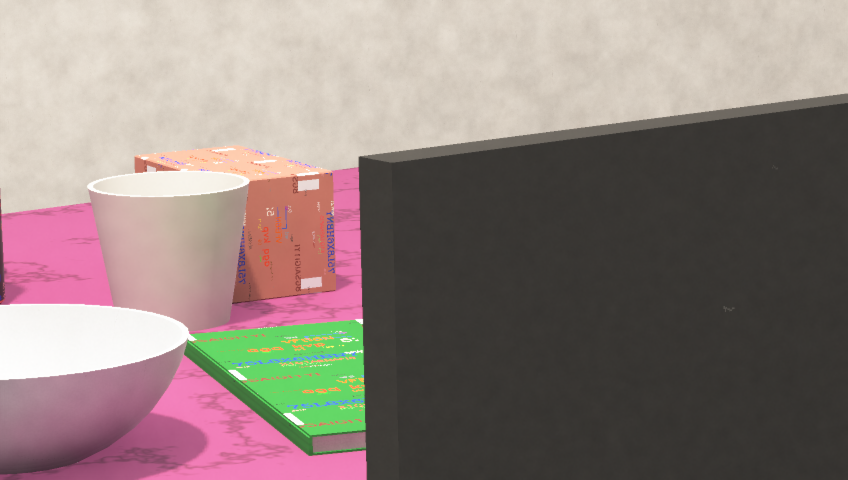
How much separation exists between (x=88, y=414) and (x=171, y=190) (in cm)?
41.4

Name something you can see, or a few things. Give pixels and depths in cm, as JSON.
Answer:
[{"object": "cup", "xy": [172, 242], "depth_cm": 173.8}]

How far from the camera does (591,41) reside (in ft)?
16.533

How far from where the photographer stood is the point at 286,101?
479.7cm

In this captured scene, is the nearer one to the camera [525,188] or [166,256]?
[525,188]

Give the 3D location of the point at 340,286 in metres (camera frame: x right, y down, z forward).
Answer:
(-0.050, 0.028, 1.880)

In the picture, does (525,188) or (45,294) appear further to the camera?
(45,294)

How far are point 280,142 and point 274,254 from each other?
9.734 feet

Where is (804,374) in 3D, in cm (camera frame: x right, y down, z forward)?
(14.7, 5.2, 120.5)

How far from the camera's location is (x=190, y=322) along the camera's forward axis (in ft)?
5.764

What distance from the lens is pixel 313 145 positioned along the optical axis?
4.830 m

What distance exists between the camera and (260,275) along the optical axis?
72.43 inches

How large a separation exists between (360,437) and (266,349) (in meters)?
0.192

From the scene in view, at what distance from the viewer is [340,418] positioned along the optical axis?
1500 mm

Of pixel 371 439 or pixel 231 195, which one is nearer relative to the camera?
pixel 371 439

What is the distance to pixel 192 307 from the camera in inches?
69.06

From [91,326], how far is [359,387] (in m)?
0.137

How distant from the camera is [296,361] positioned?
1.628 m
